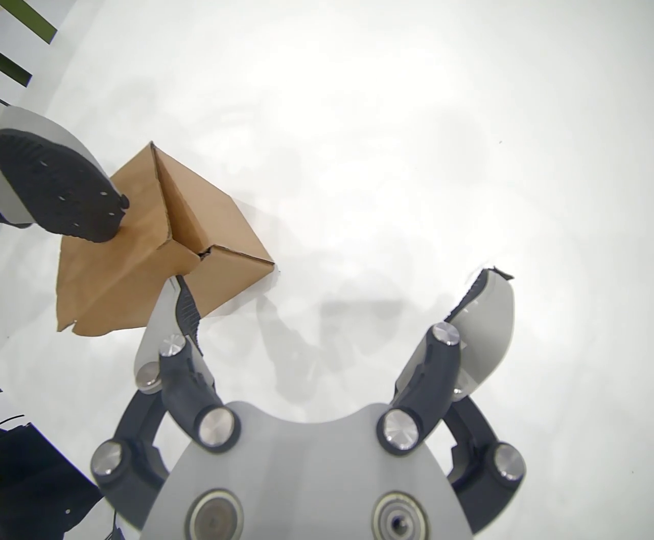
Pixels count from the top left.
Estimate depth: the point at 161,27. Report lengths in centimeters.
26.9 centimeters
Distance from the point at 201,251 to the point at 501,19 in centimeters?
29.5 centimeters
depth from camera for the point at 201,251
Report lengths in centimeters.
11.8 centimeters
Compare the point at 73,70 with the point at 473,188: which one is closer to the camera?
the point at 473,188
